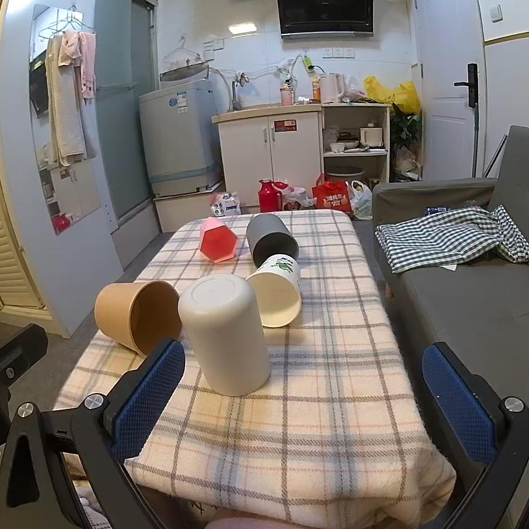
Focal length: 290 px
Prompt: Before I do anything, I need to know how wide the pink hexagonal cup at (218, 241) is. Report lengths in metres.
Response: Approx. 0.078m

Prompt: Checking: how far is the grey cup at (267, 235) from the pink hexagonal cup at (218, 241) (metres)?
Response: Approx. 0.115m

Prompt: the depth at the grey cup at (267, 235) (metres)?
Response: Approx. 0.410m

